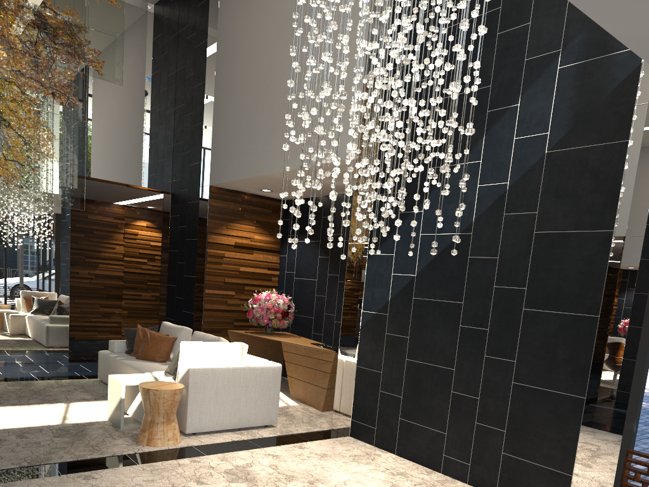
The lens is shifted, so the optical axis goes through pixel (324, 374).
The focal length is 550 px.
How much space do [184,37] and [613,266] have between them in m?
7.70

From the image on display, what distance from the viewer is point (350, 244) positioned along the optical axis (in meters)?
5.56

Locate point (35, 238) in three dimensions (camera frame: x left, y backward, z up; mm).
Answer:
(4155, -7848, 1963)

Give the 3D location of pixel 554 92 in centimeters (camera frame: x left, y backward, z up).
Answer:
(-162, -384, 198)

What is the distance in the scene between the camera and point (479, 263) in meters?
4.36

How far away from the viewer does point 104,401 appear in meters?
6.18

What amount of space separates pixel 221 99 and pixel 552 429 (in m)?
6.32

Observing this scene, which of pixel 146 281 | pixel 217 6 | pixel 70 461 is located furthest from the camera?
pixel 146 281

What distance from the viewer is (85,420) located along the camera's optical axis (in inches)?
212

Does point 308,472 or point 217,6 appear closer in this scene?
point 308,472

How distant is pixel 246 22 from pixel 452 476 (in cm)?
620

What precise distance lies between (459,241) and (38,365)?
22.1ft

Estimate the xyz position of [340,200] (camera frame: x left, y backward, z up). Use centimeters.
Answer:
(-22, -764, 243)

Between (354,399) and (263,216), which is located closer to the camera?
(354,399)

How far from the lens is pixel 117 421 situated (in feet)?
17.1

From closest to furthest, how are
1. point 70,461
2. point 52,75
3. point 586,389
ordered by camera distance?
point 586,389 → point 70,461 → point 52,75

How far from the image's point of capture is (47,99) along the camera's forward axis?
22.5ft

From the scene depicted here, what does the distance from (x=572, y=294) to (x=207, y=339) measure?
3866 millimetres

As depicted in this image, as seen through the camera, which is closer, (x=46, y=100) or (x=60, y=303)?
(x=46, y=100)

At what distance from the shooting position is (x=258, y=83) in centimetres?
681

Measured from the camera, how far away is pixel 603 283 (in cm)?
362

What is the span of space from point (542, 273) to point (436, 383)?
4.19 feet

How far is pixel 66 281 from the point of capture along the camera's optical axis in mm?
8203
